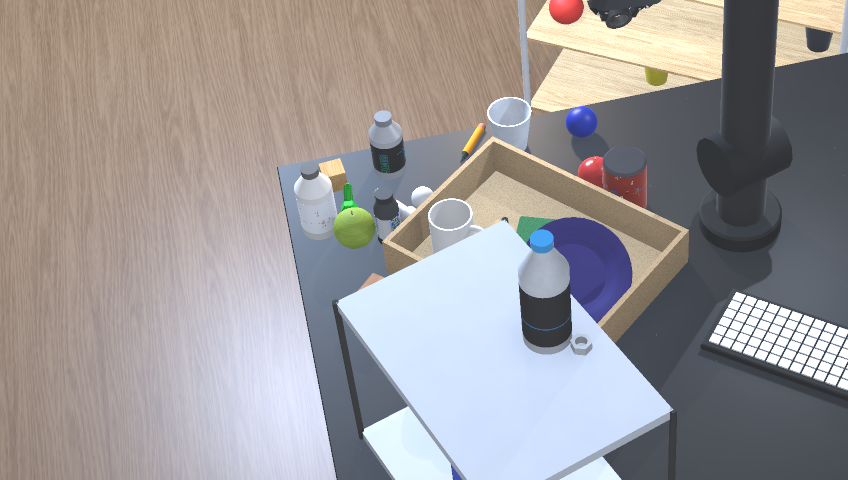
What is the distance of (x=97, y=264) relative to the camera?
3.91 m

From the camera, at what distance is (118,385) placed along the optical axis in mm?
3658

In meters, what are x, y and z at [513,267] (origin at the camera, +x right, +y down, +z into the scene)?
(0.126, 0.039, 2.364)

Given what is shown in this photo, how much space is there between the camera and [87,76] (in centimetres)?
438.2

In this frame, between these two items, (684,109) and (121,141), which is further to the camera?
(121,141)

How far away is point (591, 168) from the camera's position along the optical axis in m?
2.86

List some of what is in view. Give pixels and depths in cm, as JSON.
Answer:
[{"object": "cup", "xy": [510, 121], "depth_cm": 298.8}, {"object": "bolt", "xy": [348, 197], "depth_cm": 291.2}]

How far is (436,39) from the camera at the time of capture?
4.35 m

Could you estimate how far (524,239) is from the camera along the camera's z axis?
2793 mm

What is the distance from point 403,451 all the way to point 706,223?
0.65 metres

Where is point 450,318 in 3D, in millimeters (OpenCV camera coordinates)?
(36, 108, 2310)

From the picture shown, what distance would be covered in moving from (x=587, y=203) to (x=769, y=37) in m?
0.48

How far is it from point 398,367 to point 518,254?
256 millimetres

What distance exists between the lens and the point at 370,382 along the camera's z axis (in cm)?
265.3

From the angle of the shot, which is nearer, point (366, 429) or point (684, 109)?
point (366, 429)

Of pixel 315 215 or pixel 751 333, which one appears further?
pixel 315 215

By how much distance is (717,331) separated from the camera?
2.64 meters

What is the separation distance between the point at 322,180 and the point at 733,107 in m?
0.69
